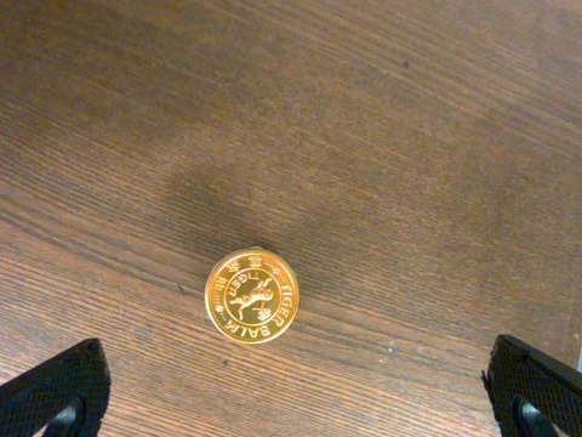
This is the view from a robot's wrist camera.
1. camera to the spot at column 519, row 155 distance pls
about 9.7 inches
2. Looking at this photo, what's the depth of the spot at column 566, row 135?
about 9.9 inches
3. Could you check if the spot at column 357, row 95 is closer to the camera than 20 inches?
yes
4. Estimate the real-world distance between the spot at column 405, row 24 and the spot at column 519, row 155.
about 4.4 inches
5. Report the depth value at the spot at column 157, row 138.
about 8.8 inches
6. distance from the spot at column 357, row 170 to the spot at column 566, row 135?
about 5.8 inches
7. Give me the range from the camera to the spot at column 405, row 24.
about 10.0 inches
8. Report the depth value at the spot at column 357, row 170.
about 9.2 inches
